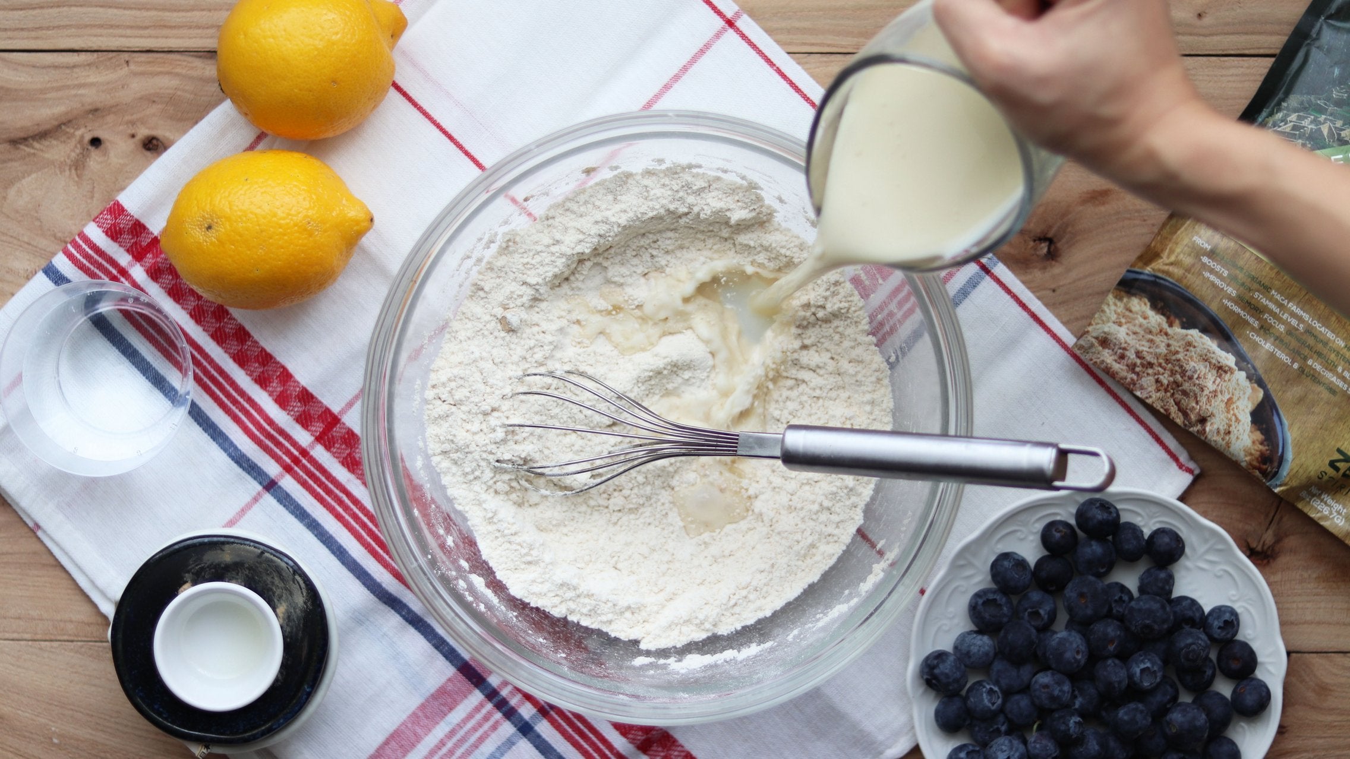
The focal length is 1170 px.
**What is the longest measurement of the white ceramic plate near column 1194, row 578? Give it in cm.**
13.7 cm

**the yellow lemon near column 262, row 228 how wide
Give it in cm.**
5.6 cm

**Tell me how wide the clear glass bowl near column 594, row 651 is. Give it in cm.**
23.2 cm

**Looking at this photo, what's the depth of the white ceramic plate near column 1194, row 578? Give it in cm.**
46.1 cm

